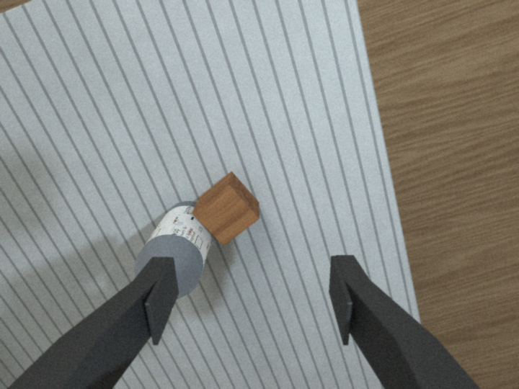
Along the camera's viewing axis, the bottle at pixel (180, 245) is 25.7cm out.
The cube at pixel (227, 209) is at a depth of 29.9cm.
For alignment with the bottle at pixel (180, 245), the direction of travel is left.
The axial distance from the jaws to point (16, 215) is 17.4cm.
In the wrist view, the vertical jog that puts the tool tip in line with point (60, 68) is 10.0cm up.
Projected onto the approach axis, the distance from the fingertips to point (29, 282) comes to 17.1cm.
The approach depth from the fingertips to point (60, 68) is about 18.3cm.
